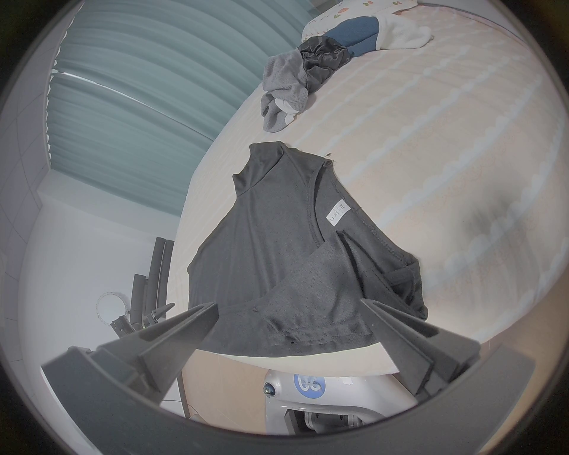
Prompt: Checking: how far is the point at [301, 321] from my camera right now? Answer in mm. Leave out the unit.
Response: 165

Prompt: The point at [307, 277] — depth? Answer in mm. Leave out the unit.
Response: 177

Prompt: What's the depth to the point at [333, 274]? Answer in mm. Leave out the unit.
Response: 154

Prompt: camera distance: the point at [390, 247] less than the point at [254, 215]? (Y/N)
Response: Y

Prompt: Can you measure the point at [149, 242] to the point at [254, 215]? Answer in mm. Leave out the unit.
Response: 2669

Prompt: Camera-to-point at [149, 242] range? Answer in mm. Leave out the unit.
Response: 1953

